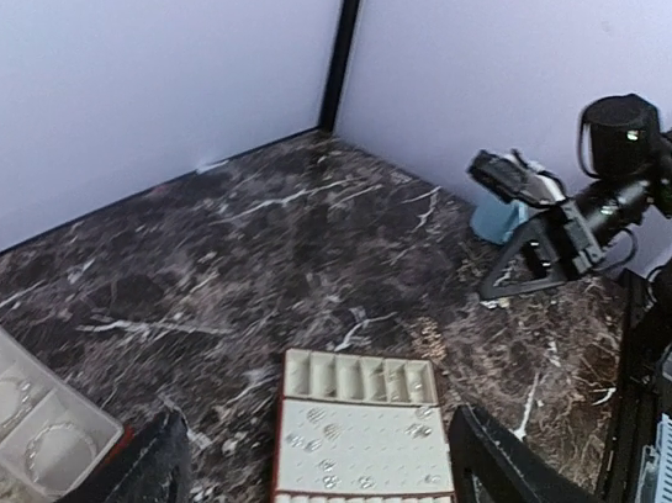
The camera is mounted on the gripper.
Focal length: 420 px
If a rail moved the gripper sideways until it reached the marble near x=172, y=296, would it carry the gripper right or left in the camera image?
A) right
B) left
B
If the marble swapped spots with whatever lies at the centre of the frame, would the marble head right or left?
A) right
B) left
A
